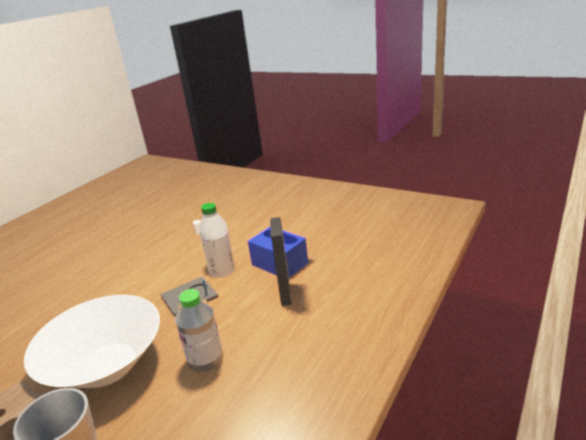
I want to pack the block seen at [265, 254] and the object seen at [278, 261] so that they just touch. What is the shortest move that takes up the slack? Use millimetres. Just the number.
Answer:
15
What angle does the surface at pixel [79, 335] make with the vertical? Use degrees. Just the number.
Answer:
41
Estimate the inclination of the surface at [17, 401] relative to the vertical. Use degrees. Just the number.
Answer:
90
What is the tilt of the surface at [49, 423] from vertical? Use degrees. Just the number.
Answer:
7
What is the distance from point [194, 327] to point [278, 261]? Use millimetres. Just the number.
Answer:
197
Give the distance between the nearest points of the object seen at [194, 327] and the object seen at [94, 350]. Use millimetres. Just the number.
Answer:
35
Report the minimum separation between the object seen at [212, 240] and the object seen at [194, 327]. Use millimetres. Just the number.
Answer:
200
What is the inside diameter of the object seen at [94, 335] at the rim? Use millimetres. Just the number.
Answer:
209
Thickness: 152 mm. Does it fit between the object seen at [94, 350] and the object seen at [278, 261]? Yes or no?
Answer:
yes
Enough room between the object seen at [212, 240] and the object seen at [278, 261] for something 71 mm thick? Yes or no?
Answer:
yes
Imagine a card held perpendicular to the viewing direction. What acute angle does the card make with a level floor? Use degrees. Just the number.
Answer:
61
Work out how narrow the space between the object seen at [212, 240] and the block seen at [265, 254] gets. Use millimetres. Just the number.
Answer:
36
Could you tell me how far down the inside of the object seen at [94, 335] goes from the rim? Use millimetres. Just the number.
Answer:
65
